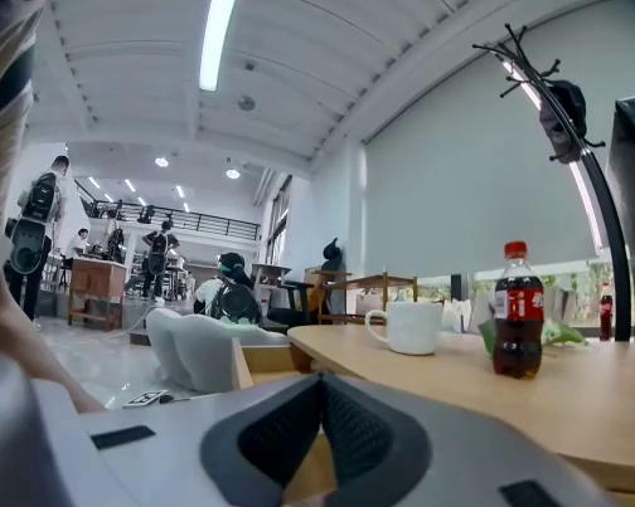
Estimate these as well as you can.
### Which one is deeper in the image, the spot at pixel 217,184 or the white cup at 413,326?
spot at pixel 217,184

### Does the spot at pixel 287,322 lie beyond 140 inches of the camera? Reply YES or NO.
NO

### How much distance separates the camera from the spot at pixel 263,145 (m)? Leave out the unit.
3.019

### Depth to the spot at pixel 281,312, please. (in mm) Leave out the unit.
1561

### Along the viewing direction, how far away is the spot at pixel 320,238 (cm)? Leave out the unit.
258.9

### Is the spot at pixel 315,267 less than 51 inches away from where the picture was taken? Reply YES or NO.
NO

